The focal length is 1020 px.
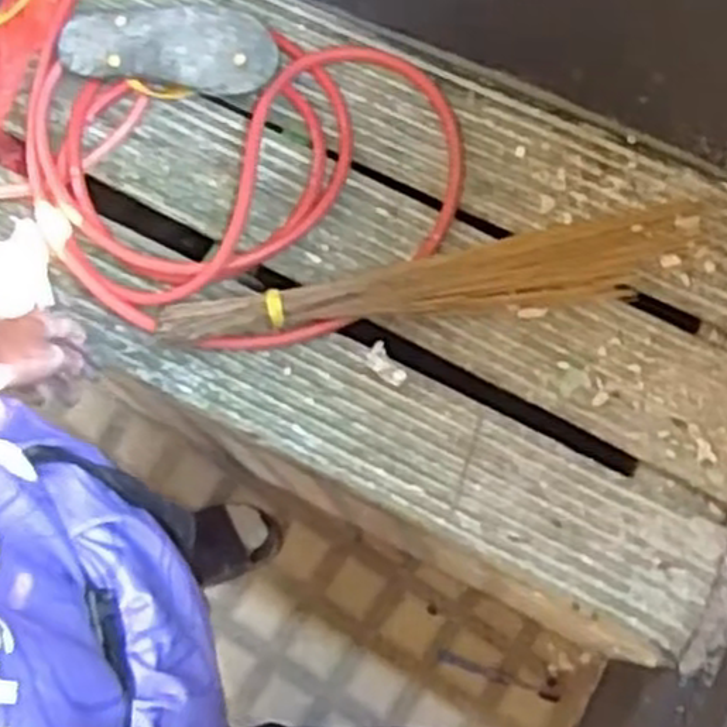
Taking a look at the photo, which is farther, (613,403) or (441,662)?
(441,662)

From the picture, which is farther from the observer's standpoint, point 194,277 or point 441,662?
point 441,662

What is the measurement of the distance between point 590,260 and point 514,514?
273 mm

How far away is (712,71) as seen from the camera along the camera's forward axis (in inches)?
36.90

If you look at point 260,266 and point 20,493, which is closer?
point 20,493

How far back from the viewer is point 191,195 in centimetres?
111.6

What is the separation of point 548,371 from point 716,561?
0.822ft

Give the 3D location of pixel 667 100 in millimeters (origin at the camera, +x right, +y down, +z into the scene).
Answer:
(303, -262, 1002)

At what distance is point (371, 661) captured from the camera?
151.6 cm

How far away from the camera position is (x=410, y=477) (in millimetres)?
1031

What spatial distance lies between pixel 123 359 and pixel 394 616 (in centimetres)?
65.7

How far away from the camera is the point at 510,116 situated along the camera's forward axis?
1.095 m

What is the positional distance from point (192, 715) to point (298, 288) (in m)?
0.555

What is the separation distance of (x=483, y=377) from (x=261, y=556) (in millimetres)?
607

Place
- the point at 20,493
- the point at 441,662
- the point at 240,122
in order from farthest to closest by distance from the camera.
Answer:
1. the point at 441,662
2. the point at 240,122
3. the point at 20,493

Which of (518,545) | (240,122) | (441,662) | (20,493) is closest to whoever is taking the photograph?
(20,493)

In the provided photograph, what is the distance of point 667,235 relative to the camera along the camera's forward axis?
1.044m

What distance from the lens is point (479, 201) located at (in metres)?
1.092

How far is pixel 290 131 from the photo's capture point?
3.732 ft

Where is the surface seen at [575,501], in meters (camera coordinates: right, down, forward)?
(0.213, 0.139, 1.020)

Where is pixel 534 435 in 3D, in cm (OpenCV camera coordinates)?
(17.5, 7.4, 104.0)

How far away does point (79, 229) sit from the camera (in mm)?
1097

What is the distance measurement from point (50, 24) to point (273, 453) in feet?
1.870
